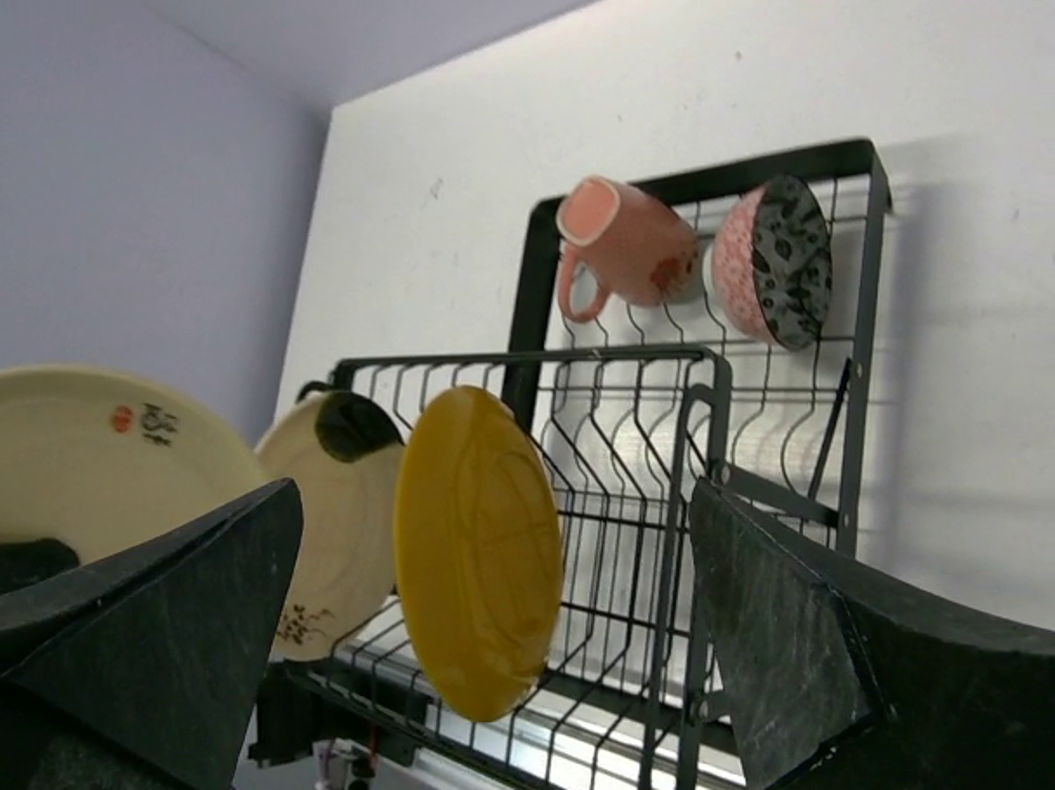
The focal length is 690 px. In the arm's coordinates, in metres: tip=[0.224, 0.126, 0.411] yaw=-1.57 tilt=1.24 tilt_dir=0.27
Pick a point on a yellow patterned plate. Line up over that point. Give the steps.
Yellow patterned plate: pixel (477, 533)
Spot straight below the gripper: (883, 566)
Offset right in the picture ~ -0.093 m
Offset up in the picture ~ 0.005 m
Picture right, in the arm's axes = (cos(yaw), sin(yaw)) = (cos(-1.57), sin(-1.57)) = (0.001, -1.000)
Picture up, in the arm's axes = (-sin(yaw), cos(yaw)) = (1.000, 0.001)
Move = offset right * picture right + offset up * picture up = -0.093 * (0.001, -1.000) + 0.005 * (1.000, 0.001) = (0.005, 0.093) m
New position = tip + move = (0.224, 0.126) + (0.005, 0.093) = (0.229, 0.219) m
Length of the move = sqrt(0.005**2 + 0.093**2) = 0.093 m
Lined up before moving (within 0.02 m)? 0.093 >= 0.02, so no
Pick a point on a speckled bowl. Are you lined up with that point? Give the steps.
Speckled bowl: pixel (770, 259)
Spot straight below the gripper: (883, 566)
Offset right in the picture ~ -0.041 m
Offset up in the picture ~ 0.224 m
Picture right, in the arm's axes = (cos(yaw), sin(yaw)) = (cos(-1.57), sin(-1.57)) = (0.001, -1.000)
Picture up, in the arm's axes = (-sin(yaw), cos(yaw)) = (1.000, 0.001)
Move = offset right * picture right + offset up * picture up = -0.041 * (0.001, -1.000) + 0.224 * (1.000, 0.001) = (0.224, 0.041) m
New position = tip + move = (0.224, 0.126) + (0.224, 0.041) = (0.448, 0.167) m
Length of the move = sqrt(0.224**2 + 0.041**2) = 0.228 m
Lined up (within 0.02 m)? 0.228 >= 0.02, so no
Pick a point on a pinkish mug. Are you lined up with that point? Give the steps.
Pinkish mug: pixel (638, 250)
Spot straight below the gripper: (883, 566)
Offset right in the picture ~ -0.116 m
Offset up in the picture ~ 0.227 m
Picture right, in the arm's axes = (cos(yaw), sin(yaw)) = (cos(-1.57), sin(-1.57)) = (0.001, -1.000)
Picture up, in the arm's axes = (-sin(yaw), cos(yaw)) = (1.000, 0.001)
Move = offset right * picture right + offset up * picture up = -0.116 * (0.001, -1.000) + 0.227 * (1.000, 0.001) = (0.227, 0.116) m
New position = tip + move = (0.224, 0.126) + (0.227, 0.116) = (0.451, 0.242) m
Length of the move = sqrt(0.227**2 + 0.116**2) = 0.255 m
Lined up (within 0.02 m)? 0.255 >= 0.02, so no
